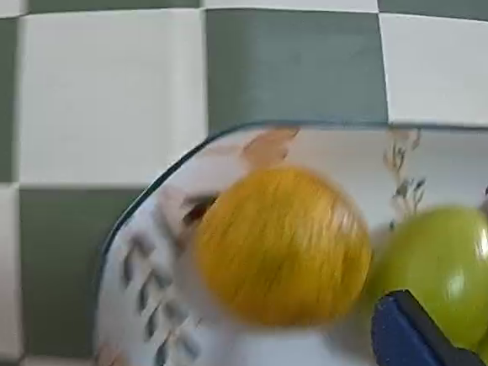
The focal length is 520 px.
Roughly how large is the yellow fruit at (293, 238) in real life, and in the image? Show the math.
True span ≈ 5.1 cm
Edges: (236, 314), (333, 186)
Apparent span = √((333 − 236)² + (314 − 186)²) = 161 px
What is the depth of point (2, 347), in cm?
20.8
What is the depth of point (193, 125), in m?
0.22
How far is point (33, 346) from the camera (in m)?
0.21
